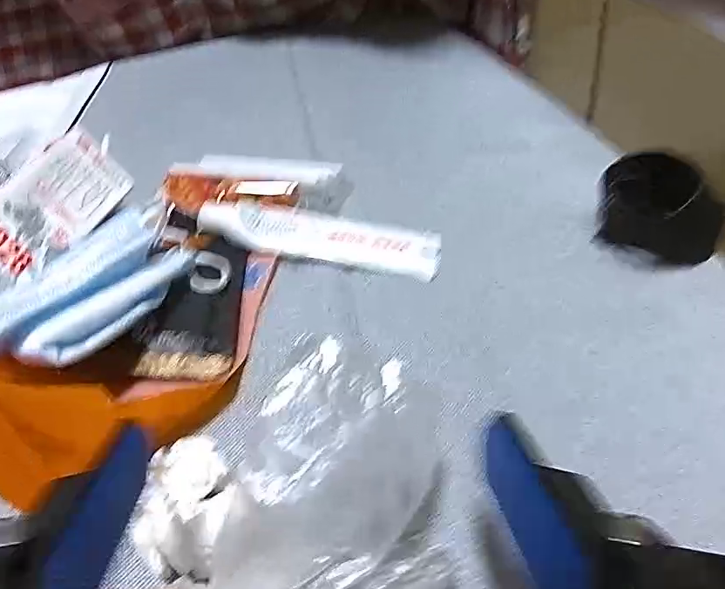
whether the point at (138, 42) is farther from the viewer than the point at (411, 179) Answer: Yes.
Tell me the distance between the camera and the point at (385, 560). Answer: 136 mm.
I'm trying to tell which is farther from the camera, the point at (359, 24) or the point at (86, 409). Answer: The point at (359, 24).
Is the point at (184, 387) or is the point at (303, 240) the farther one from the camera? Answer: The point at (303, 240).
